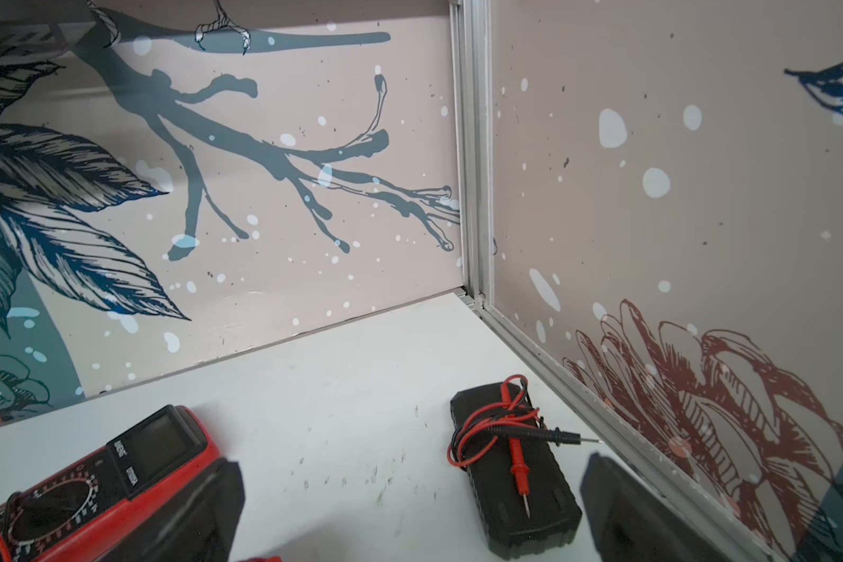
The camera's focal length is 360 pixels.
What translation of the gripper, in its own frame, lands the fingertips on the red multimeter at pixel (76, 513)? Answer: Left by 253mm, then down by 186mm, then forward by 99mm.
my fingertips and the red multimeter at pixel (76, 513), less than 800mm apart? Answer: Yes.
